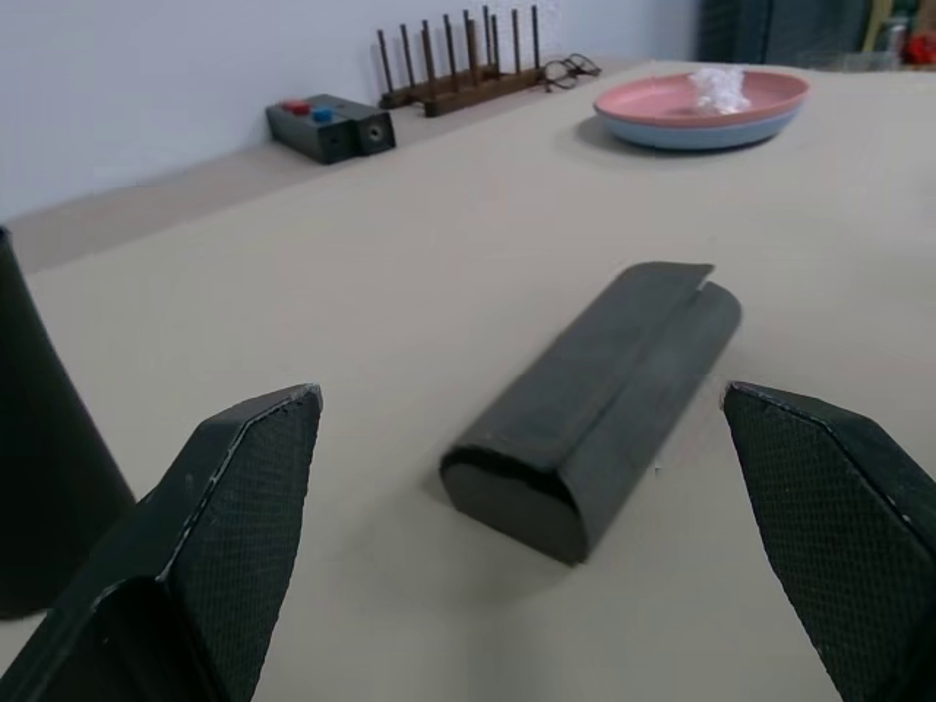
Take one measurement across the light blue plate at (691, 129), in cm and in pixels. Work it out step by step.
Real size ≈ 14.5 cm
Endpoints: (612, 132), (783, 127)
Apparent size = sqrt((783 - 612)^2 + (132 - 127)^2) = 171 px
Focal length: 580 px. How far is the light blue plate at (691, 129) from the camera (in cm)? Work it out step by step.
Depth = focal length * real size / apparent size = 580 * 14.5 / 171 = 49.2 cm
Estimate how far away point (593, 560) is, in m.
0.187
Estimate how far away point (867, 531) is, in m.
0.063
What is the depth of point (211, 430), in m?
0.073
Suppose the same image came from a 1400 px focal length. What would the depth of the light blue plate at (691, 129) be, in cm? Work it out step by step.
Depth = focal length * real size / apparent size = 1400 * 14.5 / 171 = 118.7 cm
